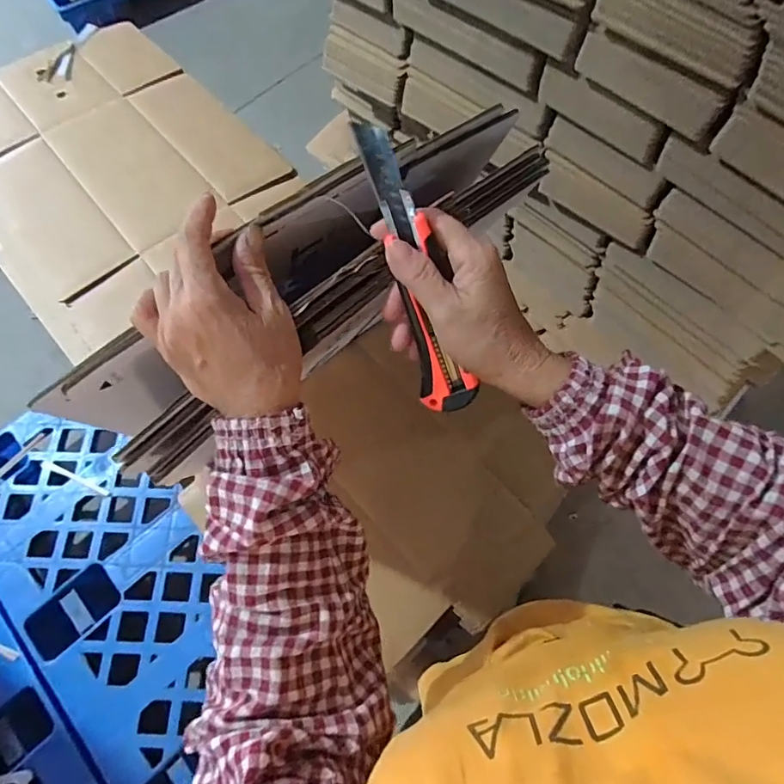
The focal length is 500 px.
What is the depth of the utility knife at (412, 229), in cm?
31.2
